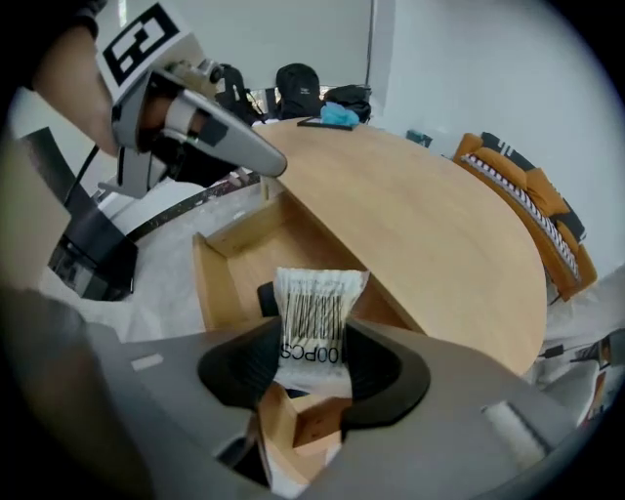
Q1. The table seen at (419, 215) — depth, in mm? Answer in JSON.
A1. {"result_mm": 172}

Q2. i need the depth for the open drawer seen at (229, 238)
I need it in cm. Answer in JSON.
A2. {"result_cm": 25.8}

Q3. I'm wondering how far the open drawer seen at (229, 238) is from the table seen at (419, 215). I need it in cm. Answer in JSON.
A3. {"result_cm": 31.8}

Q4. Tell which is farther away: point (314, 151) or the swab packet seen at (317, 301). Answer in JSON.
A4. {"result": "point (314, 151)"}

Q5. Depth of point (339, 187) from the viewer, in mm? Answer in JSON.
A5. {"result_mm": 204}

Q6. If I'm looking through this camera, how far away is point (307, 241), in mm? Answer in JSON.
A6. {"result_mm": 290}

